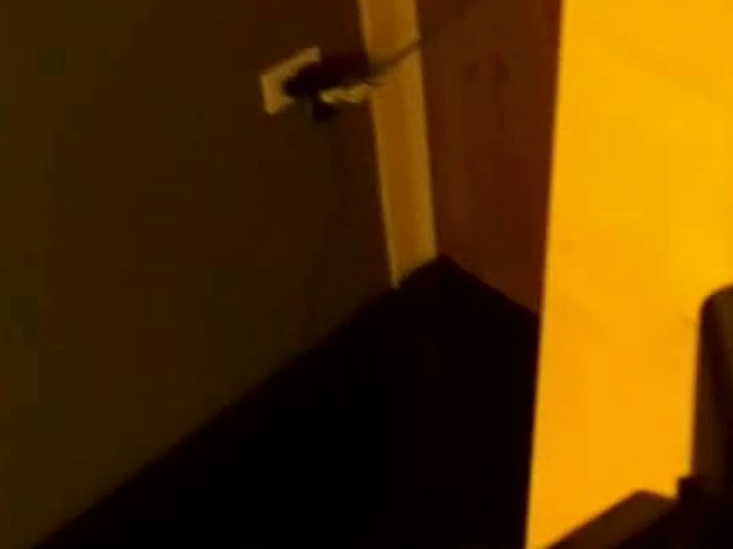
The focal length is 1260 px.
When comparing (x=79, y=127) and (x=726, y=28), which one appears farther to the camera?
(x=79, y=127)

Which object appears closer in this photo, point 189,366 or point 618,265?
point 618,265

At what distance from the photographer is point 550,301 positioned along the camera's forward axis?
0.382 metres

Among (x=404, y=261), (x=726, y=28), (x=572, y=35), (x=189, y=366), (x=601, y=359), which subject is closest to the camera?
(x=726, y=28)

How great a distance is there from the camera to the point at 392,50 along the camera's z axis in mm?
2212

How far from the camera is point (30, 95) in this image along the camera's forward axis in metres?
1.748

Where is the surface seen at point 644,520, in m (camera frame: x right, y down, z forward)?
(0.031, 0.028, 0.138)

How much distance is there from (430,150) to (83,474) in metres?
0.876

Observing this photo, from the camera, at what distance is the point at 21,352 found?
1892 millimetres

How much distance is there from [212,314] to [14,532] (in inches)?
18.22

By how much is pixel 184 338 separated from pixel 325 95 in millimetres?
459

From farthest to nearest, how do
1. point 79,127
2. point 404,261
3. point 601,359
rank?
point 404,261 → point 79,127 → point 601,359

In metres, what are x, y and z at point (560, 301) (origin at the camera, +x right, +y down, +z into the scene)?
(0.059, 0.008, 0.378)

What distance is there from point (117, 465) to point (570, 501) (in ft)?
5.768

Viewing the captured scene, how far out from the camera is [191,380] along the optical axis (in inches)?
85.00

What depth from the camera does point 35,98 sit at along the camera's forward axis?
1754mm

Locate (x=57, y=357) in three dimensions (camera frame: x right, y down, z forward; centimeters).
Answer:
(-45.5, 12.8, 194.3)

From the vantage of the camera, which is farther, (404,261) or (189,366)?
(404,261)

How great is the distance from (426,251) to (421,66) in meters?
0.399

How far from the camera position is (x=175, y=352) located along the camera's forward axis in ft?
6.922

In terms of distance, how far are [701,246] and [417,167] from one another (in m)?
2.071

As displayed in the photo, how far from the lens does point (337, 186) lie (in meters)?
2.237

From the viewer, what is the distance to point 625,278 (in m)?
0.351
